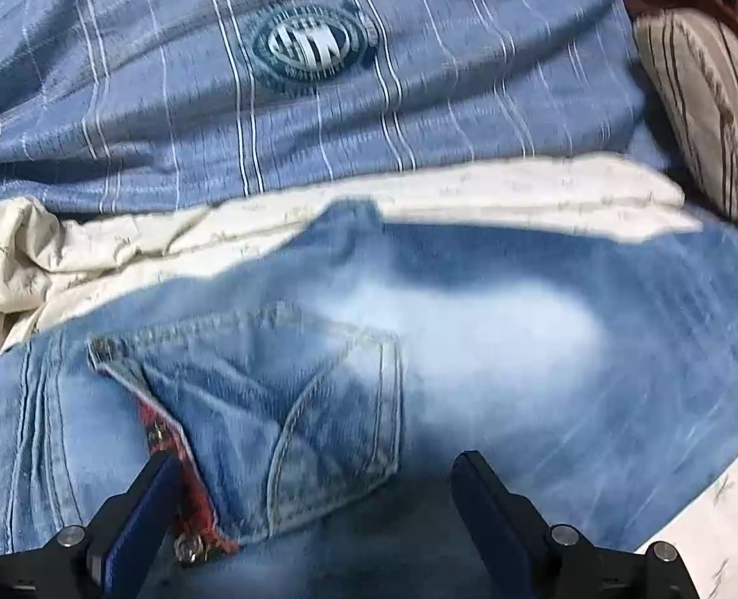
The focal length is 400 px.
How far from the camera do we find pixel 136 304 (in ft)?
0.58

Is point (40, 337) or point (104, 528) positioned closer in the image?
point (104, 528)

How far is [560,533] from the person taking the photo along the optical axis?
69 millimetres

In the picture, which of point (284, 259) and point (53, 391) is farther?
point (284, 259)

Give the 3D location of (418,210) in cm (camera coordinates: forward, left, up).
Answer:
(33.3, -4.3, 7.7)

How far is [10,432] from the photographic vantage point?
11.8 centimetres

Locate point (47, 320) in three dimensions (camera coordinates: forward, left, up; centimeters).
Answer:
(23.9, 25.6, -0.8)

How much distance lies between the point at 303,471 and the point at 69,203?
0.39m

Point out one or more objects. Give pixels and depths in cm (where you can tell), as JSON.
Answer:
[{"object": "cream sheet", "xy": [72, 249], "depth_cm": 29.0}, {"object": "striped pillow", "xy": [732, 102]}, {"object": "blue striped quilt", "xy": [163, 77], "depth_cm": 32.3}]

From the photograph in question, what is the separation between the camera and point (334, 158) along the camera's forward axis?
1.270ft

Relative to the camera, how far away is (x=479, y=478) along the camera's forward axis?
0.09m

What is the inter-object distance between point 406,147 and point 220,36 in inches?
9.49

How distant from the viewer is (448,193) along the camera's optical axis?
35.9cm

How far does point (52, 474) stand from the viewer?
0.348 feet

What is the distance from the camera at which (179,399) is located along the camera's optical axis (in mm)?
140

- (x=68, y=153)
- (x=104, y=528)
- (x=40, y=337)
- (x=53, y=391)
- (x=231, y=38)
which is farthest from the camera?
(x=231, y=38)

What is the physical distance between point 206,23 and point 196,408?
0.42 meters

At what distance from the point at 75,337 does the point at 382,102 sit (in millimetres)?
359
